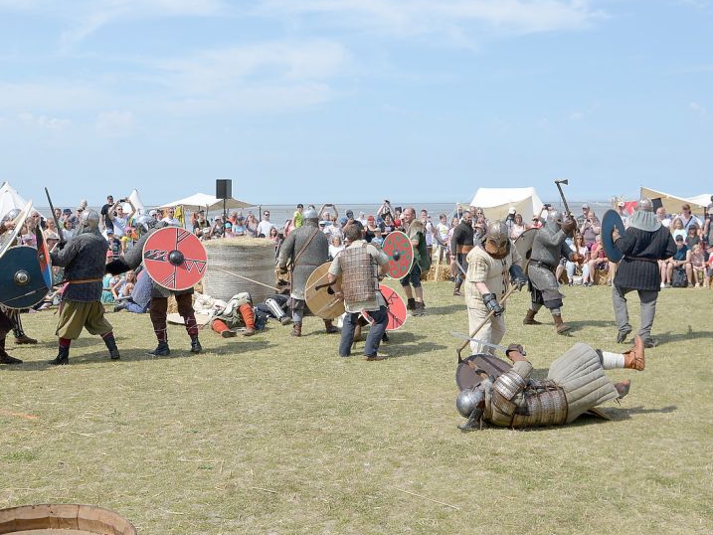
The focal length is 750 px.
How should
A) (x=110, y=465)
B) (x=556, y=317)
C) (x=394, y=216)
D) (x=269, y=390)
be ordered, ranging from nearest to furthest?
1. (x=110, y=465)
2. (x=269, y=390)
3. (x=556, y=317)
4. (x=394, y=216)

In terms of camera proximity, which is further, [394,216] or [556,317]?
[394,216]

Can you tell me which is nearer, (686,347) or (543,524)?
(543,524)

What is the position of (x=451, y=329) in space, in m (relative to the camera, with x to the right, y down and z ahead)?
(1.37, 0.89, 10.75)

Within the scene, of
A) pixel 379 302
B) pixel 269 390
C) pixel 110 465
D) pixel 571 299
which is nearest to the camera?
pixel 110 465

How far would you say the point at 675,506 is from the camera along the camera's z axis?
4182 mm

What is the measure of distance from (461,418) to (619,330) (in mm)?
4418

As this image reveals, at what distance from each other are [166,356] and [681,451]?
235 inches

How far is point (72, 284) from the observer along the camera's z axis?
8.46 meters

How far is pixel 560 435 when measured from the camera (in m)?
5.55

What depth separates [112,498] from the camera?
14.4 ft

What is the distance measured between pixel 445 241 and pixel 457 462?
15832 millimetres

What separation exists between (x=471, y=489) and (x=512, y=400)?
1.13 meters

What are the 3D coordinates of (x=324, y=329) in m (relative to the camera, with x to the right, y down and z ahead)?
(-0.47, 0.91, 11.00)

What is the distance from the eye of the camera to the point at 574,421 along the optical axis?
5893mm

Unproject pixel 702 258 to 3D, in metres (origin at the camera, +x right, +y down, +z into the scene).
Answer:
(7.57, -0.21, 16.44)

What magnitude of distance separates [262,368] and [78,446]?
299 centimetres

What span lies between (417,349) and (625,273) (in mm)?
2745

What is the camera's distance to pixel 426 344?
31.4ft

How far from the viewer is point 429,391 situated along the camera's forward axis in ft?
23.1

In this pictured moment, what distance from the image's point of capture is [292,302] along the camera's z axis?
35.4 feet

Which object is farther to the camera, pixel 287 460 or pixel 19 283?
pixel 19 283

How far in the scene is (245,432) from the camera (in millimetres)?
5797
